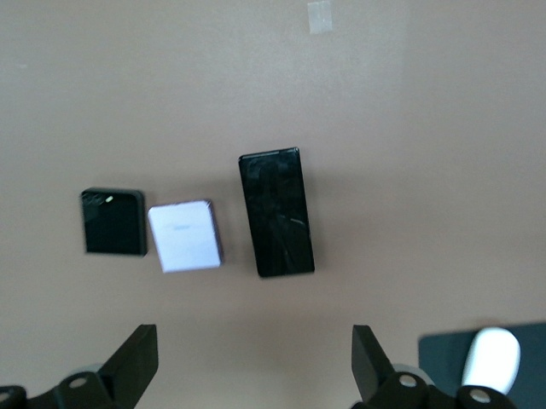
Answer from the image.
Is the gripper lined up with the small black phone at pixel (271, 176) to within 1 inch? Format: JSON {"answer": false}
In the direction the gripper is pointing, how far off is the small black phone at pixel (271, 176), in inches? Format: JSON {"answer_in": 8.8}
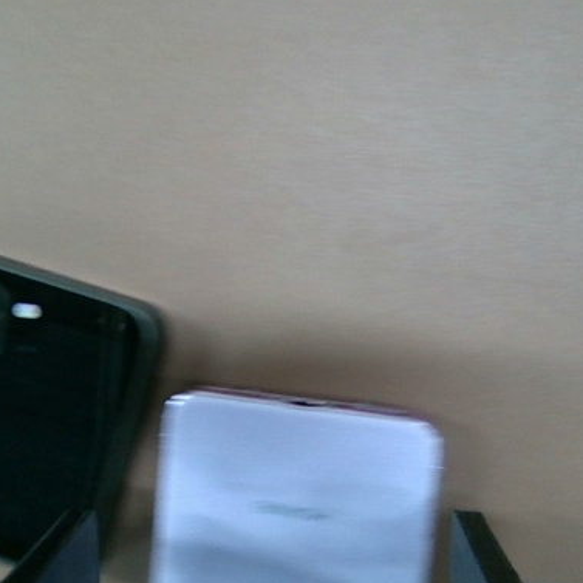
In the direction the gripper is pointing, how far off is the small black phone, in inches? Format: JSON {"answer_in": 0.2}
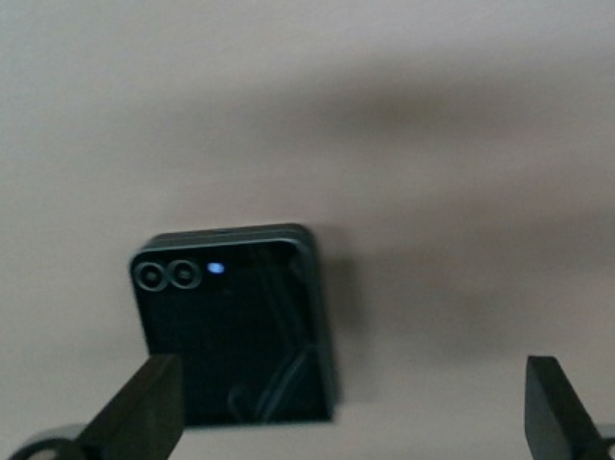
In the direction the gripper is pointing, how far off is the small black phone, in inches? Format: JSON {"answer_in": 2.3}
